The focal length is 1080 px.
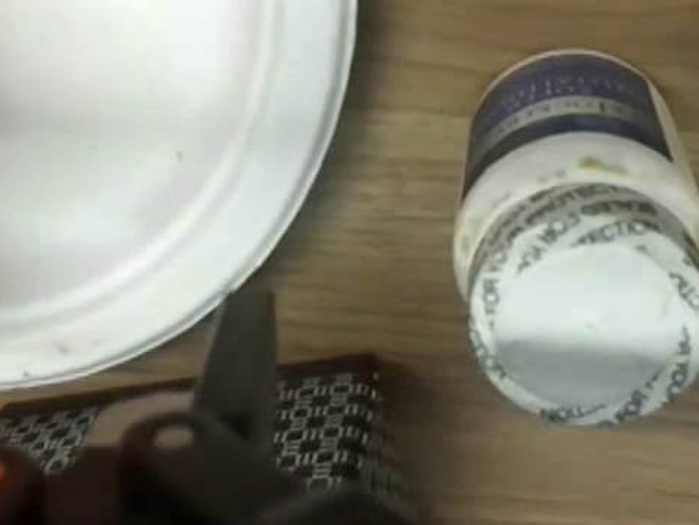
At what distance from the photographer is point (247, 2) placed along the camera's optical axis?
0.24 meters

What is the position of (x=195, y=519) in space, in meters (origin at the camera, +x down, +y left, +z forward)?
(0.024, 0.015, 0.105)

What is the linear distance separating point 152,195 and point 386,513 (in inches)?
7.25

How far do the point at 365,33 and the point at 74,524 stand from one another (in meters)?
0.16

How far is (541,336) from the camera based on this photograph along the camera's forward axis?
0.561 ft

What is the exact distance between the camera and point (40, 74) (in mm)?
262

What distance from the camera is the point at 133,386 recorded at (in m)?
0.30

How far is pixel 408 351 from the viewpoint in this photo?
0.931 feet

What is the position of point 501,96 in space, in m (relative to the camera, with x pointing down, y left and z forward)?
(-0.034, -0.032, 0.222)

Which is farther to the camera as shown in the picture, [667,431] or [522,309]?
[667,431]

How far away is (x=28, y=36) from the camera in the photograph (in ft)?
0.85

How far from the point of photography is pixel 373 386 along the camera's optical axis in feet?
0.87

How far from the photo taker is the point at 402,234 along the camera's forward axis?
10.56 inches

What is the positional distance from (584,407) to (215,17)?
0.13 metres

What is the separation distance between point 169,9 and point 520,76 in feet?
0.27

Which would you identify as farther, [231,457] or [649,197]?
[649,197]

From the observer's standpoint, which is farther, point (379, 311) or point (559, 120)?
point (379, 311)
